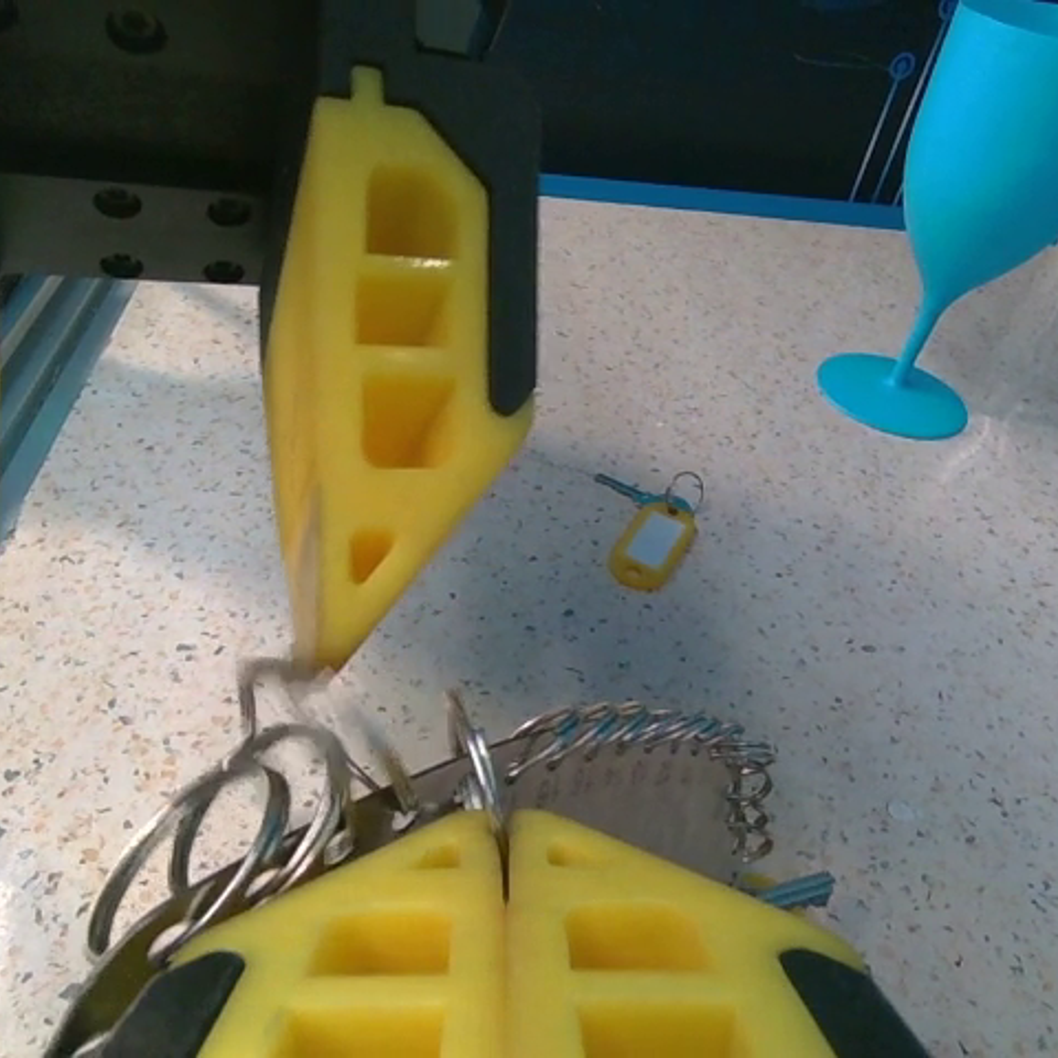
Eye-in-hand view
<question>If the robot clears objects from left to right in the image, which does it pick first, the blue goblet at [1043, 93] or the yellow tag at [655, 541]?</question>
<answer>The yellow tag.</answer>
<question>Scanning the photo from top to bottom, do you reach the blue goblet at [1043, 93] before the yellow tag at [655, 541]?</question>
<answer>Yes.</answer>
<question>If the blue goblet at [1043, 93] were moved halfway toward the yellow tag at [655, 541], would it then be left of the yellow tag at [655, 541] in the camera's view?</question>
<answer>No.</answer>
